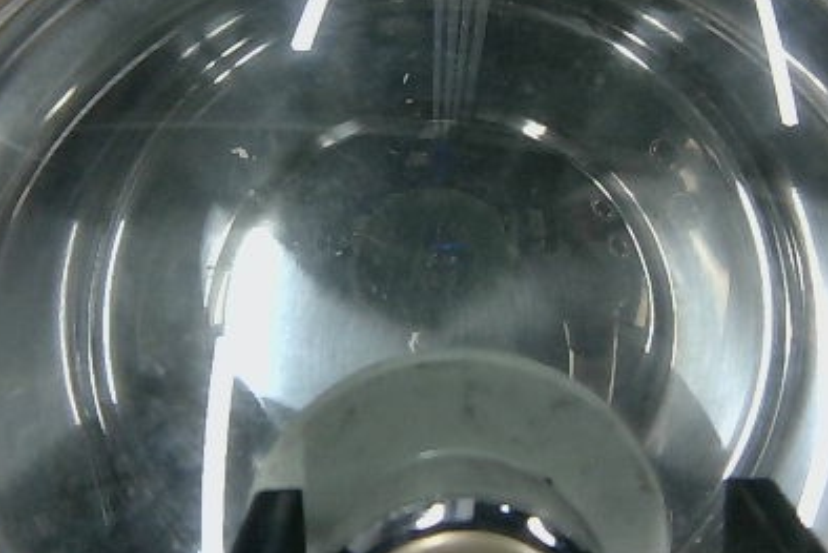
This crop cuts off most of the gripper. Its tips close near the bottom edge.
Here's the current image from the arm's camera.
* **sideways alignment to the pot @ [448, 93] (cm):** left: 1.1
* **approach-axis distance from the gripper tips to the pot @ [448, 93] (cm):** 7.9
